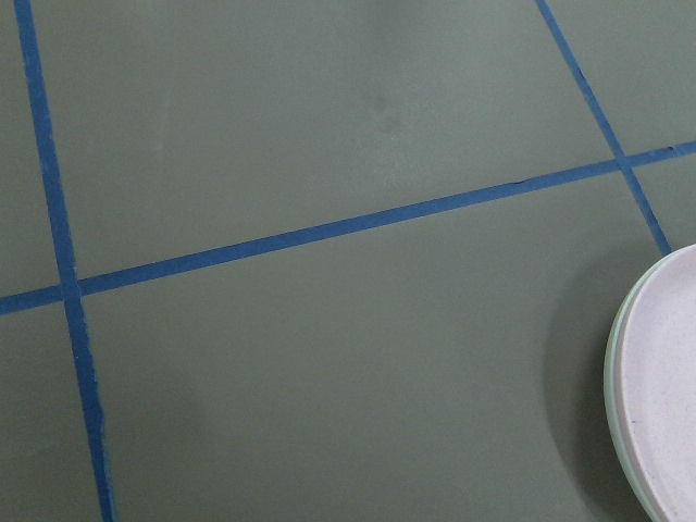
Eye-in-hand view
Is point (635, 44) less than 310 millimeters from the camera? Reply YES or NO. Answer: NO.
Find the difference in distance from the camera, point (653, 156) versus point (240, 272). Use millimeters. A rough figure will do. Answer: 92 millimeters.
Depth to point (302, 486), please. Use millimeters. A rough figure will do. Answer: 284 millimeters.
